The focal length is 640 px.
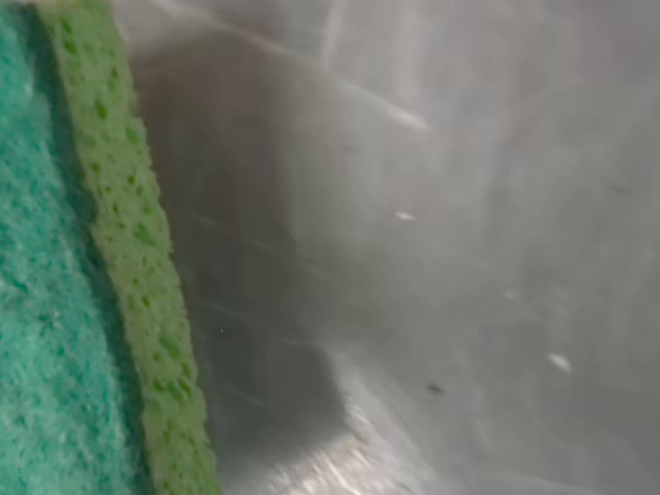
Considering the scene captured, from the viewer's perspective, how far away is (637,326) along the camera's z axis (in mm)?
126

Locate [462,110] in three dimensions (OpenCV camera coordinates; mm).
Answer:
(21, -22, 121)

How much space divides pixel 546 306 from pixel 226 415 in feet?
0.22

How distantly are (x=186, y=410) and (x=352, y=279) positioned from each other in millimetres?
46

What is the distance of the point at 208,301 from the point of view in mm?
135

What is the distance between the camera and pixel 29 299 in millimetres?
85

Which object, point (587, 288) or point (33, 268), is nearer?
point (33, 268)

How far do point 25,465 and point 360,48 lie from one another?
0.09 meters

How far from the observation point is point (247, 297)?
0.13 metres

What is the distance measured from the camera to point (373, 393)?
0.14m

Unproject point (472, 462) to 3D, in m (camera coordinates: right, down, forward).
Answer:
(0.026, 0.040, 0.136)

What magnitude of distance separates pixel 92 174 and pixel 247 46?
49mm

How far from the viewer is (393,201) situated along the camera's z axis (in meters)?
0.13

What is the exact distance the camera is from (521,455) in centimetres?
13.4

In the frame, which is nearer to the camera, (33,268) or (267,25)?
(33,268)

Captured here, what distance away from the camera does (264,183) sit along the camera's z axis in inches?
5.04

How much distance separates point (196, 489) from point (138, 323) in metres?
0.03

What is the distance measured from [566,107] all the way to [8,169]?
0.294 ft

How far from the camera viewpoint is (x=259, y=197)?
5.07 inches

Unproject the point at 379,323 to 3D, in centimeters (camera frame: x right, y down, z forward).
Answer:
(0.8, 1.4, 13.1)
